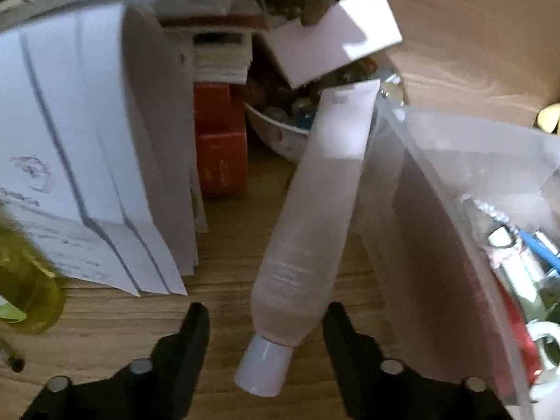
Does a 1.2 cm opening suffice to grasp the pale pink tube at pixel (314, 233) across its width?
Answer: nope
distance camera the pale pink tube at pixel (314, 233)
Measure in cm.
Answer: Relative to the camera, the pale pink tube at pixel (314, 233) sits at a depth of 10.5 cm.
